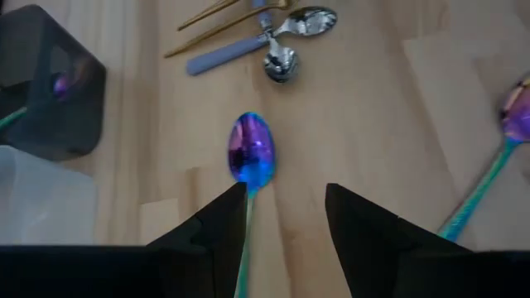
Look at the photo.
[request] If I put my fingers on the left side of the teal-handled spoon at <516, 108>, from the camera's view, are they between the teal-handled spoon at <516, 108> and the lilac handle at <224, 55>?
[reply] yes
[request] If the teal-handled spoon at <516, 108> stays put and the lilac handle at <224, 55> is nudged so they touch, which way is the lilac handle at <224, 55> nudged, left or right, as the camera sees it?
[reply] right
